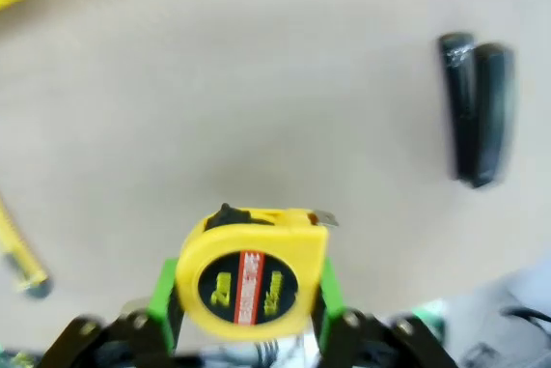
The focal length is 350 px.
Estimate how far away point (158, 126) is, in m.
0.238
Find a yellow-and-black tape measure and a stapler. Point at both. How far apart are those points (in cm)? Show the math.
Yellow-and-black tape measure: pixel (251, 273), depth: about 11.6 cm
Stapler: pixel (476, 109), depth: about 20.2 cm
Offset in the image plane: about 17.5 cm
Depth offset = 20.2 - 11.6 = 8.6 cm
Straight-line distance = sqrt(offset in the image plane^2 + depth offset^2) = sqrt(17.5^2 + 8.6^2) = 19.5 cm
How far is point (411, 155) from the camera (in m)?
0.253
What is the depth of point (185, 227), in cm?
26.6
